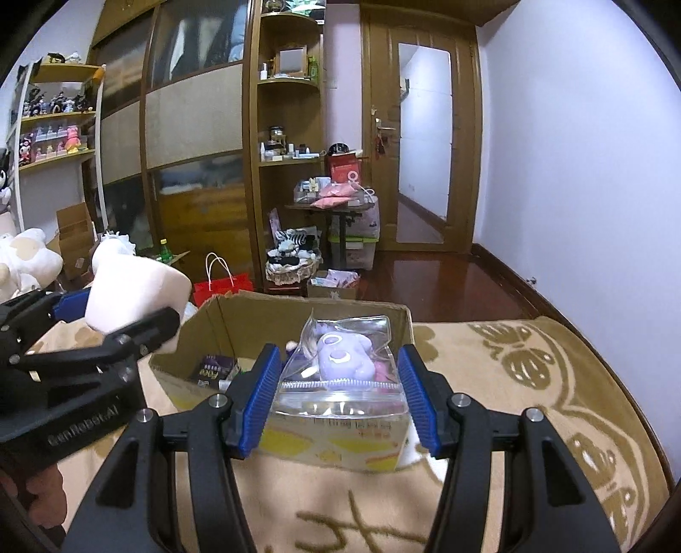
the wooden wardrobe @ 192,128 camera range (mm): 1033
point 250,180 z-depth (mm): 1169
range to the red paper bag @ 224,285 (mm): 911
lens-to-open cardboard box @ 238,315 distance (mm): 320
distance from the open cardboard box @ 238,315 to the wooden wardrobe @ 192,128 (mm): 1273
the red paper bag @ 224,285 to point 140,290 dist (mm): 859
